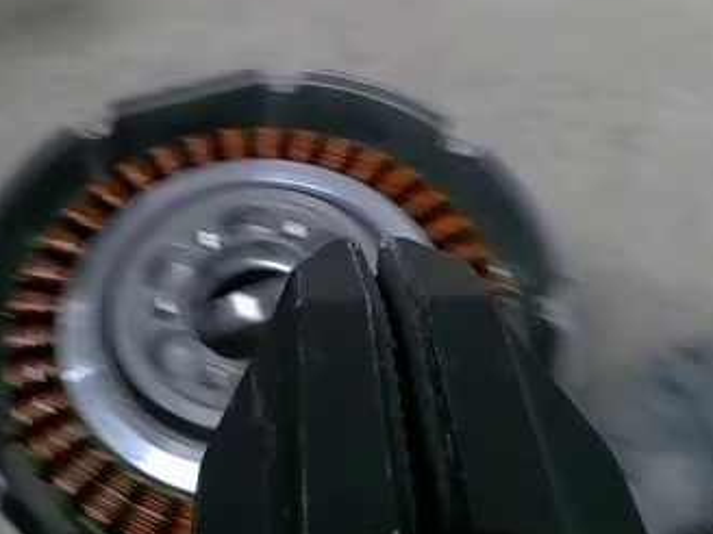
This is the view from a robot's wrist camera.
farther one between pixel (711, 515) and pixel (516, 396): pixel (711, 515)
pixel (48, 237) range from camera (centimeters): 13.8
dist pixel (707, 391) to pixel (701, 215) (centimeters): 5.6
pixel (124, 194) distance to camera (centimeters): 14.4
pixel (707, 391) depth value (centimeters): 12.8
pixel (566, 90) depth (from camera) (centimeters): 19.2
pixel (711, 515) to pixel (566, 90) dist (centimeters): 10.1
